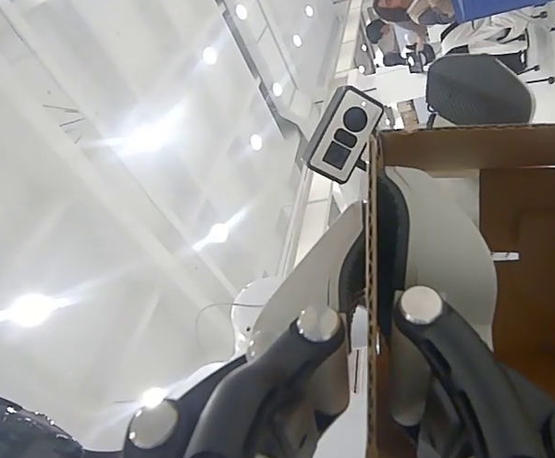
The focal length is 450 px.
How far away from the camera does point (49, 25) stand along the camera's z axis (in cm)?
433.5

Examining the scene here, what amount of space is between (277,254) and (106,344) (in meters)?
2.401

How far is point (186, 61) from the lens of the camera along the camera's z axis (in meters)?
5.392

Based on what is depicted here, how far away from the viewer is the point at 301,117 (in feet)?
22.339

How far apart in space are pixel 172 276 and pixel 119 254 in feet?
1.955

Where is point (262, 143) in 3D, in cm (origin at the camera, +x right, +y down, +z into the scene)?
(-13.4, -116.9, 618.1)

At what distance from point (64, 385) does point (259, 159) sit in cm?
340.0

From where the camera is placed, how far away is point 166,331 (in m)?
4.932

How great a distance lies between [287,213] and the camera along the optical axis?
6.365m

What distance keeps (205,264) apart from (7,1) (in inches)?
121.69

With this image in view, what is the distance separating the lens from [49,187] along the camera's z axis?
4.306 m

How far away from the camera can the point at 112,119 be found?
4.707 metres

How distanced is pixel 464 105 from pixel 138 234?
15.707 feet

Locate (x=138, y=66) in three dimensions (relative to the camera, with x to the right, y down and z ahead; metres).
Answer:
(-1.449, -1.750, 4.945)

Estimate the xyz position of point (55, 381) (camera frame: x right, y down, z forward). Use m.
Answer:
(-1.868, 1.307, 4.178)

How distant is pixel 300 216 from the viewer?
6.341m

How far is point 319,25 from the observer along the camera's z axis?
7273 millimetres

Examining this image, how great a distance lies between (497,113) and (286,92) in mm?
6830
